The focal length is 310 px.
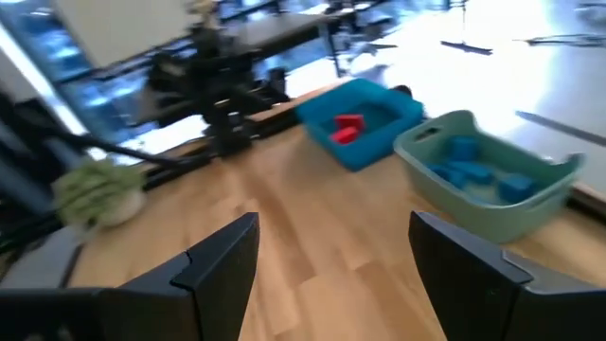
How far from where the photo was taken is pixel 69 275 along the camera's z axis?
22.17 inches

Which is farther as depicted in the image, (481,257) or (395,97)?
(395,97)

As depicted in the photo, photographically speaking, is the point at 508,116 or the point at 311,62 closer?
the point at 508,116

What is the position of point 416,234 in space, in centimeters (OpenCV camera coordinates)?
(3.5, 2.0, 10.0)

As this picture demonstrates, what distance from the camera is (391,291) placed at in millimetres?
371

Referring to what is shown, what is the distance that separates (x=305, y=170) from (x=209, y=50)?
296mm

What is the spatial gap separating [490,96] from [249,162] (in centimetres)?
224.2

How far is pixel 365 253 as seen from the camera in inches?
16.71

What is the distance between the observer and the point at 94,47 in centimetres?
289.5

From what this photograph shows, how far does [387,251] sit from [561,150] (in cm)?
178.6

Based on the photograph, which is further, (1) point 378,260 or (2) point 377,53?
(2) point 377,53

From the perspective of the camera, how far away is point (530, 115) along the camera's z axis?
1977 millimetres

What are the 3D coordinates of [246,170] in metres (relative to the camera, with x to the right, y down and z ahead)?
(-0.138, -0.002, 0.686)

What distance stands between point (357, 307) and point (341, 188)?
228 mm

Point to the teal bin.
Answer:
(417,152)

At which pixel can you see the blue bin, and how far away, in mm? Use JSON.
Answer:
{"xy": [379, 142], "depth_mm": 555}

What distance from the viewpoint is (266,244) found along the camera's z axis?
0.488 m

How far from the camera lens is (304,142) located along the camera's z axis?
716 millimetres

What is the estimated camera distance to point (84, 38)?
283.6cm
